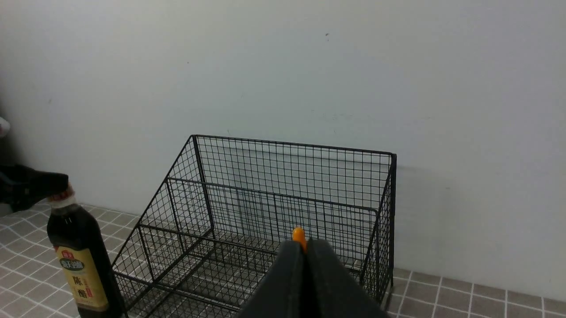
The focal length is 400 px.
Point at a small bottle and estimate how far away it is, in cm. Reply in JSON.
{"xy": [73, 230], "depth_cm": 58.4}
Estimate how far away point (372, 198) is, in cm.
67.4
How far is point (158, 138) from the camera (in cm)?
84.7
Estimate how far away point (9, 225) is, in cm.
106.0
